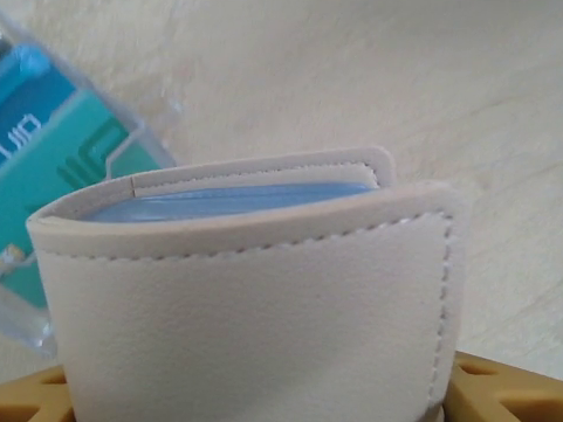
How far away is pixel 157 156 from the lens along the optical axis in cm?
21.5

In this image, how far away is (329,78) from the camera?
258mm

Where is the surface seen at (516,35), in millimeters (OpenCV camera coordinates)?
(136, -102, 267)

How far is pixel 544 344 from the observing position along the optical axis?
0.199 metres

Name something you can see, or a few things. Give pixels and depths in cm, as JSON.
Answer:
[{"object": "cards", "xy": [8, 207], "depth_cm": 18.3}]

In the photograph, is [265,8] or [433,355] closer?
[433,355]

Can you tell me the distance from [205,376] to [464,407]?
42 millimetres

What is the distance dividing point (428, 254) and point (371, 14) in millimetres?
253

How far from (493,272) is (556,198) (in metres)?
0.052

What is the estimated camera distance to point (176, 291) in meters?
0.051

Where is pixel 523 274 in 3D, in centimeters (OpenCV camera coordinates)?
(11.0, 2.9, 21.2)

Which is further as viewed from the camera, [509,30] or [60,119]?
[509,30]

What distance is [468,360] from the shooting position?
84 mm

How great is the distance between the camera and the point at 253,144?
0.797 feet

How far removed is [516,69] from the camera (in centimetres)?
25.8

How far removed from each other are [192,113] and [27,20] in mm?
138

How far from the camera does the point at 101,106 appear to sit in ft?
0.649

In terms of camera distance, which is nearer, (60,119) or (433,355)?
(433,355)
